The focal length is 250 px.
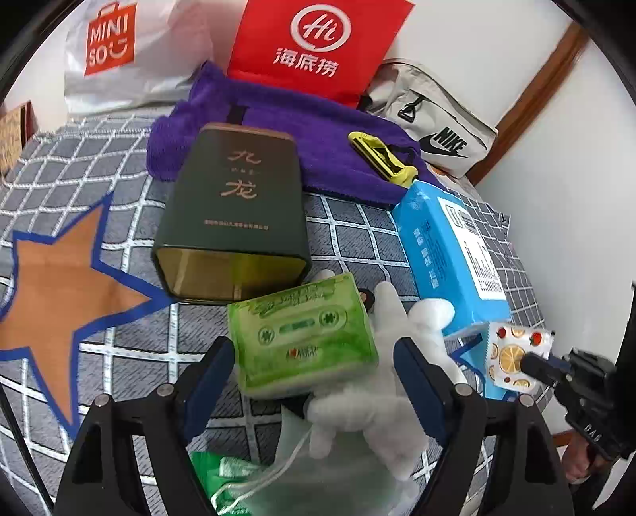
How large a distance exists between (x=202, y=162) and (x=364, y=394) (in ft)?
0.52

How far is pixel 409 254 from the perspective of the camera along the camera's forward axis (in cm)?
23.9

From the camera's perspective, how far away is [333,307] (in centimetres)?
12.1

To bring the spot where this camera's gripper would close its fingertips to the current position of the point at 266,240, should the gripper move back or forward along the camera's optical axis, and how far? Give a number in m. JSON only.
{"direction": "back", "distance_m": 0.020}

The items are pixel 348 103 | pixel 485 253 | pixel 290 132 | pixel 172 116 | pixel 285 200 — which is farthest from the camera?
pixel 348 103

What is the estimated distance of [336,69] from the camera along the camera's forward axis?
0.27 meters

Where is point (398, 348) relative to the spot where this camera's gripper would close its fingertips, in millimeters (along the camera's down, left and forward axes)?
(-2, -39, -27)

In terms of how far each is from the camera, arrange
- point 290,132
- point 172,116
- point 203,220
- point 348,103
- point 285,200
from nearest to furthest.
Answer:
point 203,220 → point 285,200 → point 172,116 → point 290,132 → point 348,103

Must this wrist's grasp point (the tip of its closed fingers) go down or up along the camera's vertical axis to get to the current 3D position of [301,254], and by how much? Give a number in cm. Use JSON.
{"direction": "up", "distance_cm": 4.5}

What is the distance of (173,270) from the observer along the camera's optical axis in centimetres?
10.9

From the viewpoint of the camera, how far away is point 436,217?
20.2cm

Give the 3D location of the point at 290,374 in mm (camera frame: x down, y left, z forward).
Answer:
(47, 11, 109)

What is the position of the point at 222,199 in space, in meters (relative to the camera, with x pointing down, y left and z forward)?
(-0.038, 0.046, 0.112)

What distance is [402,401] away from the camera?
11.6 cm

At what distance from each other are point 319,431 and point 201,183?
143 millimetres

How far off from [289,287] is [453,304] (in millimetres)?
135

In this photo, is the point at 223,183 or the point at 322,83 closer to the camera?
the point at 223,183

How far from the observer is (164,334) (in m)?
0.12

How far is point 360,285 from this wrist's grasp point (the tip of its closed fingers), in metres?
0.08

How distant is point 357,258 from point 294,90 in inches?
11.35

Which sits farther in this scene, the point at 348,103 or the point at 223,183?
the point at 348,103

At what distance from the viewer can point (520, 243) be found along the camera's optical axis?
499 mm

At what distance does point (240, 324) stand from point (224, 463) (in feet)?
0.25

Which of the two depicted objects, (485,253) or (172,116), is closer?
(172,116)

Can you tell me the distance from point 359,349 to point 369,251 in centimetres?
13.1

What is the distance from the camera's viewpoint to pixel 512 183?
0.50 metres

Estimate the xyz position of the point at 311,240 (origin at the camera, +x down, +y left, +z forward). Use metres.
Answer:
(-0.030, 0.002, 0.204)
